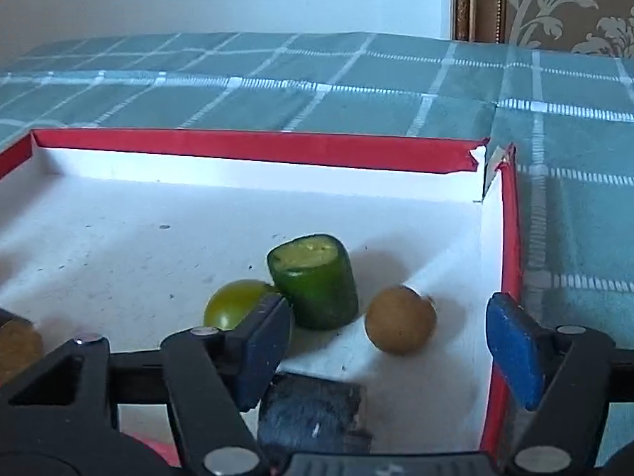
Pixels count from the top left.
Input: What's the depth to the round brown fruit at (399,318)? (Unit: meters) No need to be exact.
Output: Roughly 0.19 meters from the viewpoint.
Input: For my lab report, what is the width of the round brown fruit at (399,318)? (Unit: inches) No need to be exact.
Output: Maybe 1 inch.
